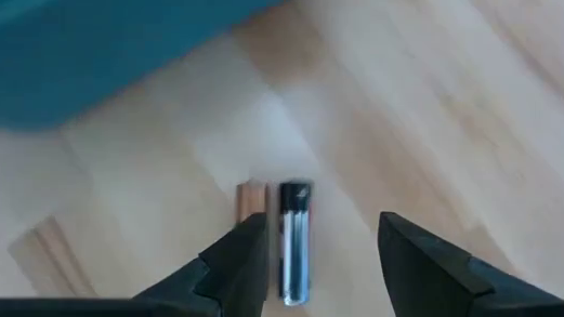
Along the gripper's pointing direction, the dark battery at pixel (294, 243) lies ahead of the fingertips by 1.3in.
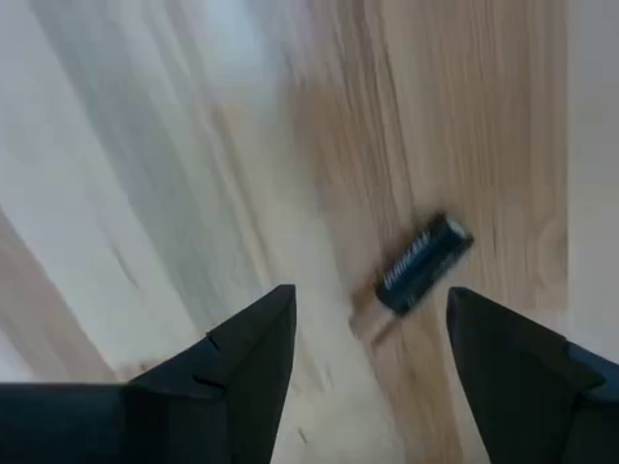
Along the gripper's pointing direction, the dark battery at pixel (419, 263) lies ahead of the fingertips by 0.9in.
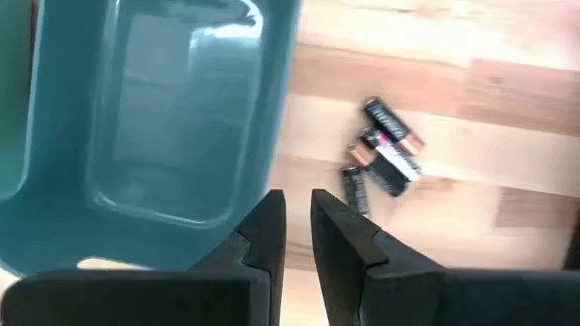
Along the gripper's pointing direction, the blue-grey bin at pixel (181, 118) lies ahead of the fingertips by 5.0in.
